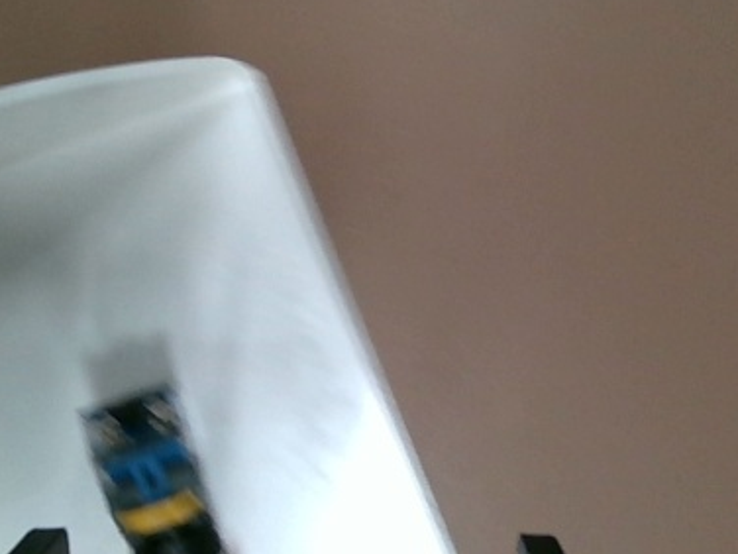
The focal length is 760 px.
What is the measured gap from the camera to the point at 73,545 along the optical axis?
0.293 m

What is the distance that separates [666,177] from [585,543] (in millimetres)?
192

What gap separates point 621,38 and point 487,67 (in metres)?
0.073

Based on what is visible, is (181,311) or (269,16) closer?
(181,311)

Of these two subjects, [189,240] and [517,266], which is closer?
[189,240]

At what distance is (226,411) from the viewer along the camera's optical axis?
304mm

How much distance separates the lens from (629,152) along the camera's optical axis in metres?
0.394

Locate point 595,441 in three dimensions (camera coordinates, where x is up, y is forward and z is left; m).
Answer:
(-0.084, 0.390, -0.115)

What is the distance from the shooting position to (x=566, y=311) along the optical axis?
389mm

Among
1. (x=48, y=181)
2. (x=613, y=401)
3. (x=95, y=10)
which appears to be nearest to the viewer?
(x=48, y=181)

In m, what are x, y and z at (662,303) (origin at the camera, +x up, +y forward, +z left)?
(-0.014, 0.395, -0.151)

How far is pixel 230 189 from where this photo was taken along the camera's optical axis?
0.307m

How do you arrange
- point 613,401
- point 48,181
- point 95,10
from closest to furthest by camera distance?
1. point 48,181
2. point 95,10
3. point 613,401

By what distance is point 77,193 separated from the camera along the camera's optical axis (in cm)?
29.5

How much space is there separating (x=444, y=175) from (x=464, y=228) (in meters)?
0.028

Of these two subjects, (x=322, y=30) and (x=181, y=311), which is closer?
(x=181, y=311)

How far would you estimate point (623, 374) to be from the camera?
1.288 feet

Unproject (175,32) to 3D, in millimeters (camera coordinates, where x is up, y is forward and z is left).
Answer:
(119, 366, 94)

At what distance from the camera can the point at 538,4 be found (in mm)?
389

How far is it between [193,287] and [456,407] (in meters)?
0.150

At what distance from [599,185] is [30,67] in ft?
0.941

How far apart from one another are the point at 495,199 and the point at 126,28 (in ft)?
0.654

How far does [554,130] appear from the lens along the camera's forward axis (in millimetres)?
389
